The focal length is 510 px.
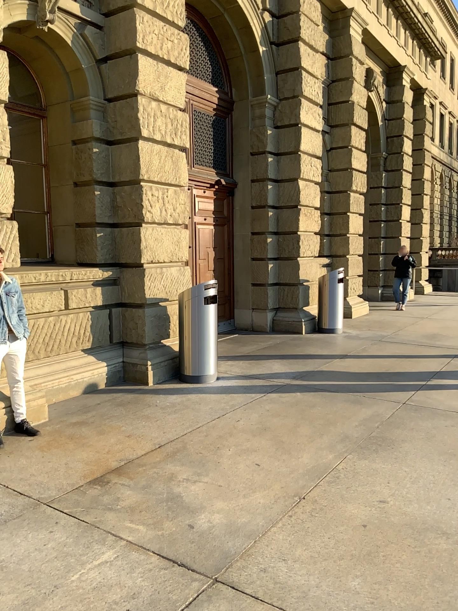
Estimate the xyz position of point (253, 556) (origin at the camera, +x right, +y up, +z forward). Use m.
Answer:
(0.13, -1.40, 2.75)

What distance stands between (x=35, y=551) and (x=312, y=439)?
2.35m

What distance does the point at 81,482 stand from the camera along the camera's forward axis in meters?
3.59

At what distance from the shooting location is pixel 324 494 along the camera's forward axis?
3.41 m

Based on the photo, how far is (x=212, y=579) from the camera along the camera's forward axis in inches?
101

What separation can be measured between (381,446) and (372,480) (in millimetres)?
592

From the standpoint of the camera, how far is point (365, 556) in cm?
276

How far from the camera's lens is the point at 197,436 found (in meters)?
4.48

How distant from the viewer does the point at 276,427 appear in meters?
4.63

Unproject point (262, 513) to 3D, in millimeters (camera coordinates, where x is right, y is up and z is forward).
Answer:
(216, -1346, 3182)

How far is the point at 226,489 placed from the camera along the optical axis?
349 centimetres

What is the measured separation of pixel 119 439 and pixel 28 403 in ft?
3.34

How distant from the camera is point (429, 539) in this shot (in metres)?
2.91

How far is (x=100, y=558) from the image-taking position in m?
2.73

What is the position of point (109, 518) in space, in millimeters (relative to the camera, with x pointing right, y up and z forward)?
(-731, -1353, 3127)
